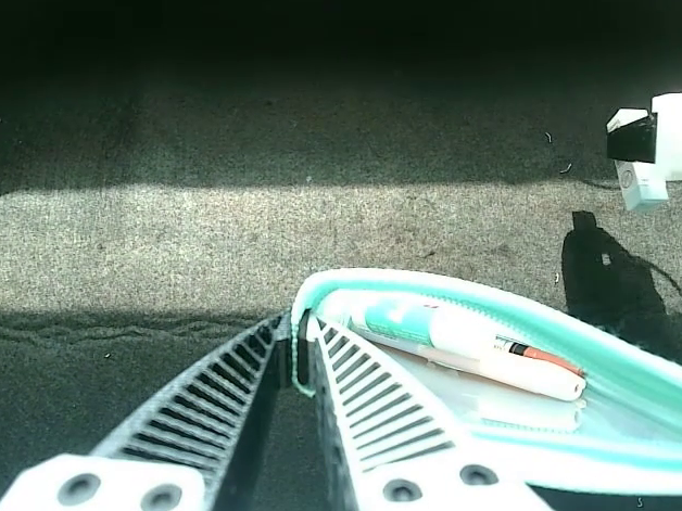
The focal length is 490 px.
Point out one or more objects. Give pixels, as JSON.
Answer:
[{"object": "pouch", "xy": [634, 362]}]

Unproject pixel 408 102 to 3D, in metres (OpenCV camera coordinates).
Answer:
(0.046, -0.103, 0.333)

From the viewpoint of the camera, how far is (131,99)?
339 mm

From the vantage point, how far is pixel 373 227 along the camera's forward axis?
12.35 inches

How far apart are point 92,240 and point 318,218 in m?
0.14

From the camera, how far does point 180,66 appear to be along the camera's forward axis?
0.34 meters

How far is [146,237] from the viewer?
1.041ft

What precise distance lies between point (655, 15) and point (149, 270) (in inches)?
15.13

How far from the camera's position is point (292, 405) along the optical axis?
289 mm

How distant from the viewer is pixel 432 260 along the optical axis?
0.31m

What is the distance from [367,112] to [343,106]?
1.7 centimetres

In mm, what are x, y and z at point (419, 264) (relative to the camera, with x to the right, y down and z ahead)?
(50, 6, 308)

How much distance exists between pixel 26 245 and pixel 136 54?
5.85 inches

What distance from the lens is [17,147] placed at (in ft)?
1.10

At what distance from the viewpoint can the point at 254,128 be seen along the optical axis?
13.09 inches
